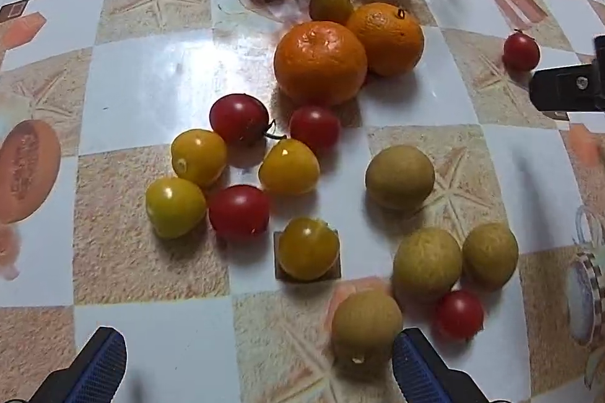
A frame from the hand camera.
Looking at the picture, what's the actual width of the yellow cherry tomato at [197, 150]? Roughly is fine. 2 centimeters.
I want to know how far the yellow cherry tomato at [197, 150] is from the camera. Roughly is fine. 14 centimeters.
